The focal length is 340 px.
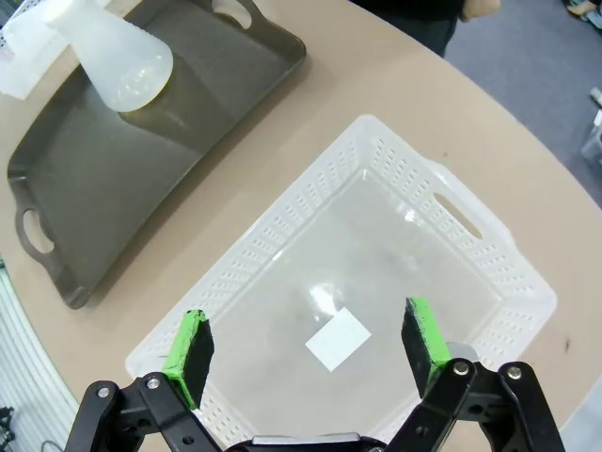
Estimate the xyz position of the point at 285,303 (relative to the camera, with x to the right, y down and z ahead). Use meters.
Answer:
(-0.015, 0.065, 0.311)

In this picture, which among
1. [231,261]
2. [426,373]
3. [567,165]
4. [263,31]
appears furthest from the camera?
[567,165]

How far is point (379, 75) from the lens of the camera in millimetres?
329

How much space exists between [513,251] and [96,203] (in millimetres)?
429

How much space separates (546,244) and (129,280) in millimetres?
444

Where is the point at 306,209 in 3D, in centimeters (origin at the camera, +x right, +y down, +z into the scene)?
(0.4, -2.1, 29.5)

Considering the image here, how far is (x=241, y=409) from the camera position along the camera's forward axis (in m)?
0.303

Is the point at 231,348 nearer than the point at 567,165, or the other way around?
the point at 231,348

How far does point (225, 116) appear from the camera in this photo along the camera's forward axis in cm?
34.5

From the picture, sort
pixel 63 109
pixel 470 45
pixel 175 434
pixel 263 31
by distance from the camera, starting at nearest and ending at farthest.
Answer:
1. pixel 175 434
2. pixel 263 31
3. pixel 63 109
4. pixel 470 45

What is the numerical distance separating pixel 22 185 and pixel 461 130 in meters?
0.581

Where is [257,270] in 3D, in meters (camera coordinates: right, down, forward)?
(-0.042, 0.035, 0.316)

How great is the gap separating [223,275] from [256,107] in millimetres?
166

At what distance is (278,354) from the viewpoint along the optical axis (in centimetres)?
30.6

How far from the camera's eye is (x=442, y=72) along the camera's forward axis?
32.0 centimetres

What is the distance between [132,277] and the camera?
13.45 inches

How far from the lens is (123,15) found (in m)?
0.406

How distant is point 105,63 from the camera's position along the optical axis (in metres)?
0.271

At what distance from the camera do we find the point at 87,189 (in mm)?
363

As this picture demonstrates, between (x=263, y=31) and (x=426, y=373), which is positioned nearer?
(x=426, y=373)

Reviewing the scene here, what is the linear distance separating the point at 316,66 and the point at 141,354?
0.334 meters

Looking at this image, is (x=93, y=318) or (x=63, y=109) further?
(x=63, y=109)

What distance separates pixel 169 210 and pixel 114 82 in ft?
0.503
